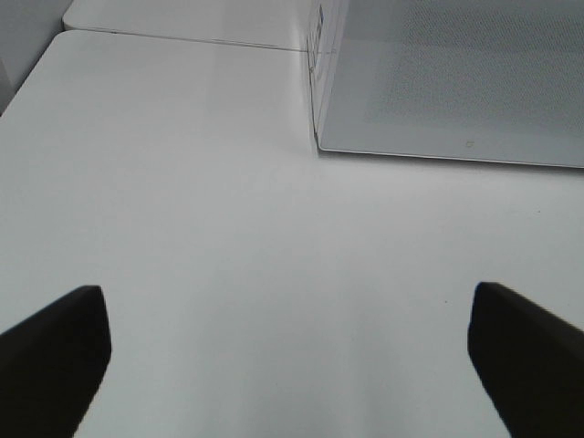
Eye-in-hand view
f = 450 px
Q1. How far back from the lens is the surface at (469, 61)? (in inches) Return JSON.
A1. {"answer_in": 17.7}

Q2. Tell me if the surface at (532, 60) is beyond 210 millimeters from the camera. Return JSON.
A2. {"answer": true}

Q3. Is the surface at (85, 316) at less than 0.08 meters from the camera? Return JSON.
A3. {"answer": false}

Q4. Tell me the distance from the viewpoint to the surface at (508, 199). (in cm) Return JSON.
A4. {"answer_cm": 52.0}

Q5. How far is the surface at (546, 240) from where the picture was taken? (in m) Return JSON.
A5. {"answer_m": 0.482}

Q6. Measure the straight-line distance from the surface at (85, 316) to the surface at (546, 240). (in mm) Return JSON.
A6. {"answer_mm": 492}

